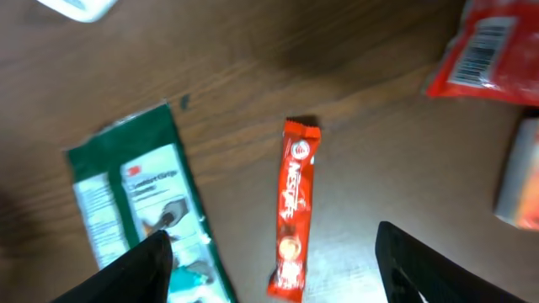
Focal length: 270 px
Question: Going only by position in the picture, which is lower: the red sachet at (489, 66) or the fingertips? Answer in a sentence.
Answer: The fingertips are lower in the picture.

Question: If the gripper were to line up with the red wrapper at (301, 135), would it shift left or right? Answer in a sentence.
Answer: The side of the gripper that the red wrapper at (301, 135) is on is the right.

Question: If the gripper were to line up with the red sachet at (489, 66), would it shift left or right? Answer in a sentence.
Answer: The side of the gripper that the red sachet at (489, 66) is on is the right.

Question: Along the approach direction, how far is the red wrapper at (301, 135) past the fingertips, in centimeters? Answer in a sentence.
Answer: Measured along the approach axis, the fingertips are short of the red wrapper at (301, 135) by 14.0 centimeters.

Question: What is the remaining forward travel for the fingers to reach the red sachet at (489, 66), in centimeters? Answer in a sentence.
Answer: The along-axis distance from the fingertips to the red sachet at (489, 66) works out to 11.2 centimeters.

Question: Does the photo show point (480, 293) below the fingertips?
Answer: Yes.

